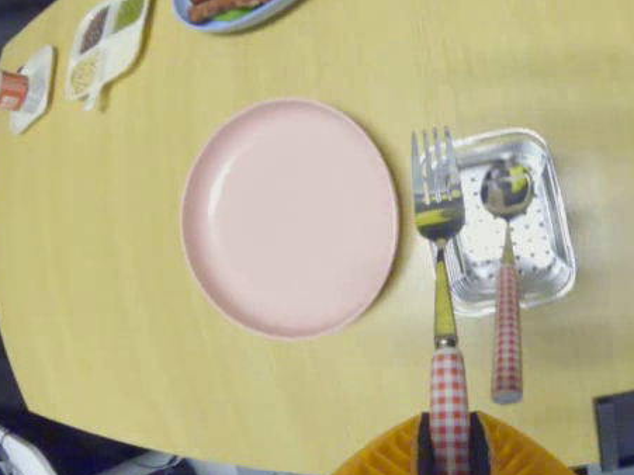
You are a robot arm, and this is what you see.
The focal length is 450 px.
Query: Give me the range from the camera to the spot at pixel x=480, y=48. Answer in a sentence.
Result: The spot at pixel x=480, y=48 sits 0.315 m from the camera.
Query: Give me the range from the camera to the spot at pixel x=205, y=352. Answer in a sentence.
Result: The spot at pixel x=205, y=352 sits 0.435 m from the camera.
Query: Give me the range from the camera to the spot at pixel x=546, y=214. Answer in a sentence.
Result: The spot at pixel x=546, y=214 sits 0.292 m from the camera.
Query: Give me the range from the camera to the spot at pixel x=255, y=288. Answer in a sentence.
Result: The spot at pixel x=255, y=288 sits 0.398 m from the camera.
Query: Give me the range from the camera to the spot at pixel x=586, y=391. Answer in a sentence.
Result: The spot at pixel x=586, y=391 sits 0.280 m from the camera.
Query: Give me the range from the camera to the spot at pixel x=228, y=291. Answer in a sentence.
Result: The spot at pixel x=228, y=291 sits 0.401 m from the camera.
